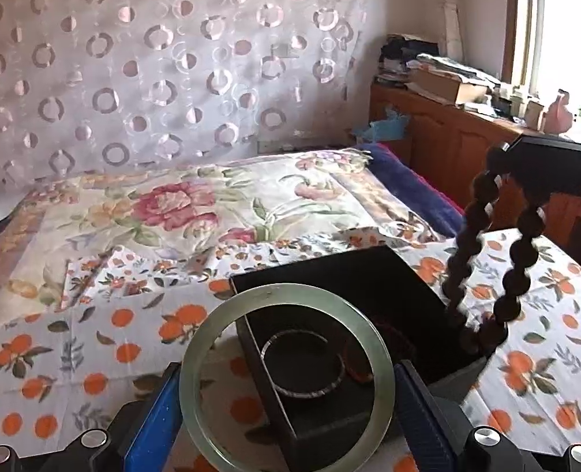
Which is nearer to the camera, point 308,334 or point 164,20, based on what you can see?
point 308,334

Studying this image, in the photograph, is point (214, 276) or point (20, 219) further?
point (20, 219)

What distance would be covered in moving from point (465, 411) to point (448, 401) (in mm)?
162

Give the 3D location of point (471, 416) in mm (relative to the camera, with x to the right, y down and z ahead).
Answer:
(127, 122, 200)

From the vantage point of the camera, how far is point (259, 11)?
170.0 cm

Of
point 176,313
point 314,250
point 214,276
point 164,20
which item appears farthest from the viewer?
point 164,20

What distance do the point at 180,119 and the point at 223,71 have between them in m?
0.363

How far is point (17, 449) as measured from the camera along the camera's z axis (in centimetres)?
16.0

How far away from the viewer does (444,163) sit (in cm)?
168.7

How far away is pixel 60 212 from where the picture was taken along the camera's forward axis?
0.974m

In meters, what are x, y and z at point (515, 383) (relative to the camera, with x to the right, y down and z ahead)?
(0.178, 0.110, 0.220)

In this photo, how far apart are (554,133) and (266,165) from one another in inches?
50.78

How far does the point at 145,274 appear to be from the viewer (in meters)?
0.743

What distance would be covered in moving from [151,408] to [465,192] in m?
1.765

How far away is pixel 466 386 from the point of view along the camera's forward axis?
0.185 meters

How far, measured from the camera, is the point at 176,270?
75.6 cm

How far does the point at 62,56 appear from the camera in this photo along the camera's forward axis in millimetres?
1442

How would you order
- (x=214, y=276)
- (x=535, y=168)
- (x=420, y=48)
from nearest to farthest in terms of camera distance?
(x=535, y=168), (x=214, y=276), (x=420, y=48)

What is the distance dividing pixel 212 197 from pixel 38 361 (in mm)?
892

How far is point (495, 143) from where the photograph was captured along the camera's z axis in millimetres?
1355

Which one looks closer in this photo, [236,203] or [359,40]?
[236,203]

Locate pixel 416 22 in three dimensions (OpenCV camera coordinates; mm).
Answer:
(832, -1467, 1974)

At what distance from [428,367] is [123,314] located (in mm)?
255
